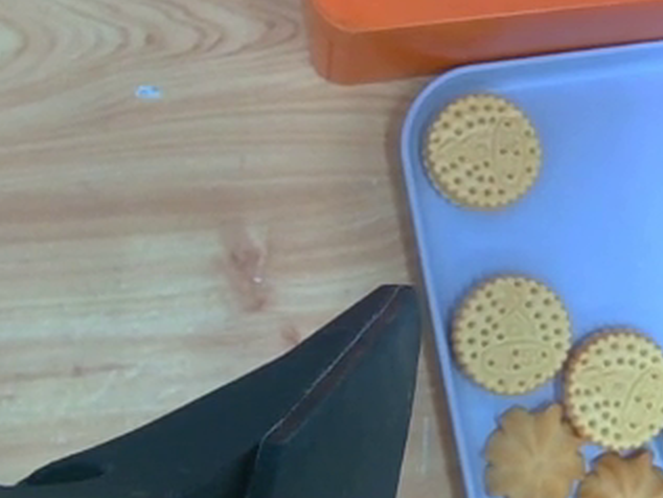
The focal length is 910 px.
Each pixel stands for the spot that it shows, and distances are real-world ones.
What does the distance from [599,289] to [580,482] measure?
0.079 m

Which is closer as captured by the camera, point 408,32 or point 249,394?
point 249,394

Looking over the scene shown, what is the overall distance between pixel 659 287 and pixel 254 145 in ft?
0.581

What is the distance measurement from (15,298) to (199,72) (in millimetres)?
107

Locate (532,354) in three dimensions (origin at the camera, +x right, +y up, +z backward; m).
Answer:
(0.079, -0.042, -0.354)

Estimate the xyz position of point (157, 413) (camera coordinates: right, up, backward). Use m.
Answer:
(-0.061, -0.060, -0.363)

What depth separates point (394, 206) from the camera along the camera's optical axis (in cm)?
37.3

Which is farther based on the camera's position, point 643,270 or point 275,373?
point 643,270

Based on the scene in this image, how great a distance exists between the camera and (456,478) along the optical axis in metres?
0.360

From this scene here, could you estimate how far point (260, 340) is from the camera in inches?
14.41

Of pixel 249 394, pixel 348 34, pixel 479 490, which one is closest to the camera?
pixel 249 394

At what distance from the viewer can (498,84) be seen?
1.238 feet

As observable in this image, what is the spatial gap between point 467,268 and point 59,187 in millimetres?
156

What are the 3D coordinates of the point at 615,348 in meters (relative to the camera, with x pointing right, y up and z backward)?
(0.114, -0.041, -0.354)

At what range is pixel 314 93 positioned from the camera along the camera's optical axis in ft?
1.239

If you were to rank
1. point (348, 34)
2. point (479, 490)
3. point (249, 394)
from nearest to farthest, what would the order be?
point (249, 394)
point (348, 34)
point (479, 490)

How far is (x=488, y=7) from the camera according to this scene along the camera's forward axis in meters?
0.312

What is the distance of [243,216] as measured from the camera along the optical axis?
0.371 metres

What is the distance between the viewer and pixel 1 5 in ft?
1.246

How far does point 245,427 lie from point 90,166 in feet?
0.969

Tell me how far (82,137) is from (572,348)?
8.13 inches

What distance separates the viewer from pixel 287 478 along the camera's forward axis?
0.087 meters
